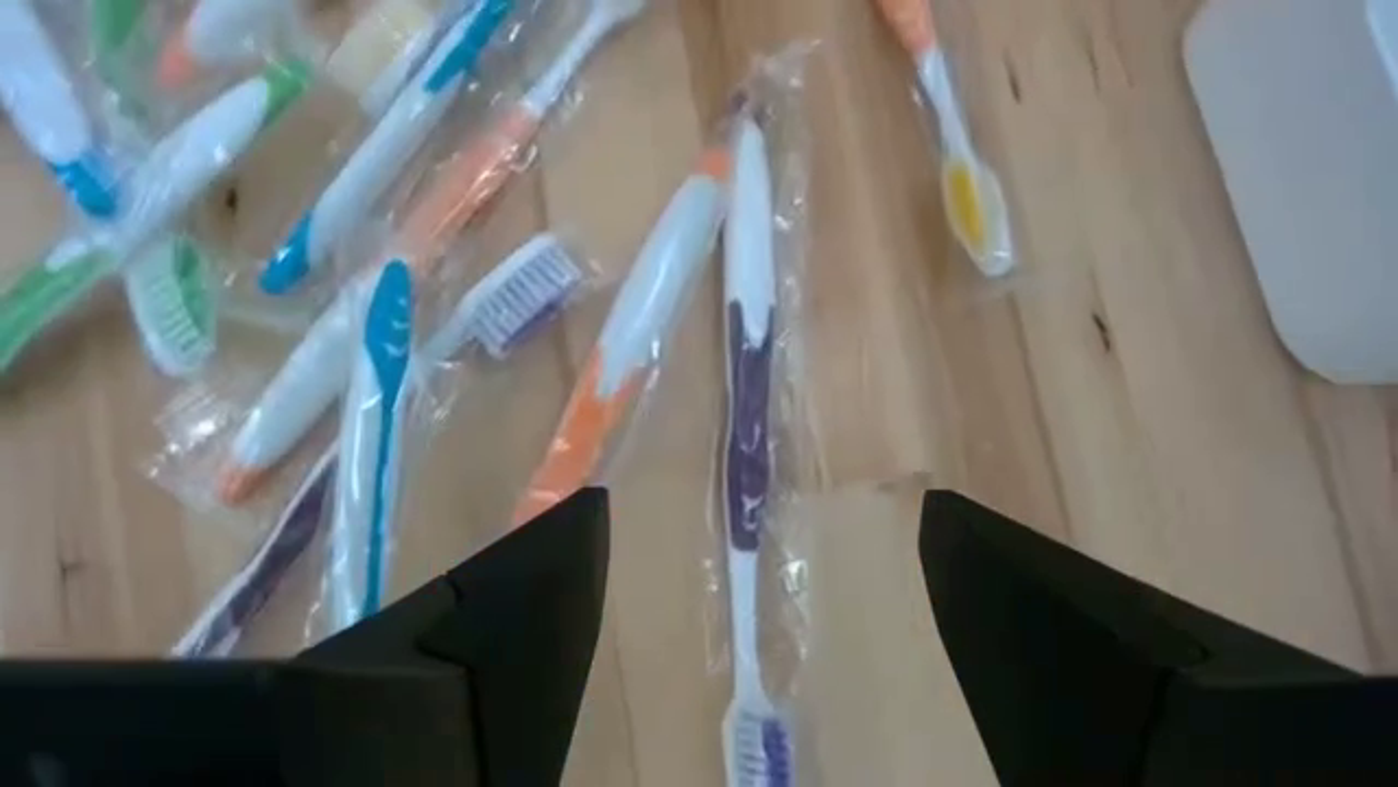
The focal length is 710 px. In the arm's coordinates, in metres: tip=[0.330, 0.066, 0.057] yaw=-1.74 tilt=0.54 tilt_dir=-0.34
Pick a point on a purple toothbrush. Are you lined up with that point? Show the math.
Purple toothbrush: at (745, 416)
Spot straight below the gripper: (714, 517)
Error right in the picture ≈ 0.008 m
Error up in the picture ≈ 0.025 m
Picture right, in the arm's axes = (cos(yaw), sin(yaw)) = (cos(-1.74), sin(-1.74)) = (-0.168, -0.986)
Picture up, in the arm's axes = (-sin(yaw), cos(yaw)) = (0.986, -0.168)
Move = error right × picture right + error up × picture up = 0.008 × (-0.168, -0.986) + 0.025 × (0.986, -0.168) = (0.023, -0.012) m
New position = tip + move = (0.330, 0.066) + (0.023, -0.012) = (0.353, 0.054) m
Length of the move = √(0.023² + (-0.012)²) = 0.026 m
Lined up (within 0.02 m)? 0.026 ≥ 0.02, so no
